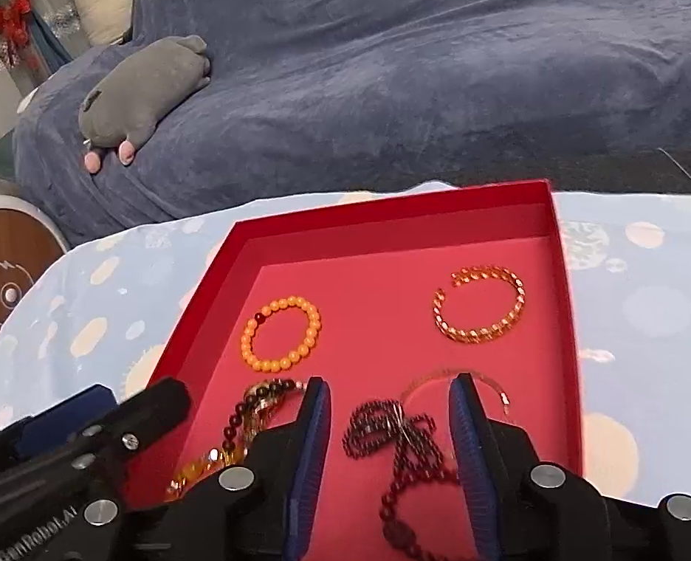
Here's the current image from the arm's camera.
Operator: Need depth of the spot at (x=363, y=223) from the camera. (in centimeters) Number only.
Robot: 33.1
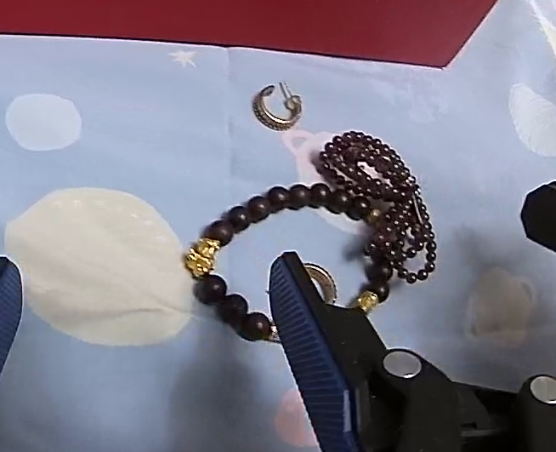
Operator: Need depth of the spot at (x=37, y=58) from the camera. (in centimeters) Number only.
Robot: 15.8
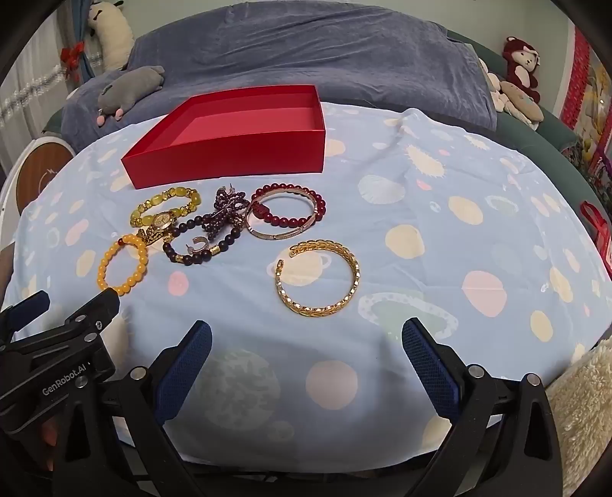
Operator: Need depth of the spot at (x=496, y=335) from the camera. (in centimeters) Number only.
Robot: 13.0
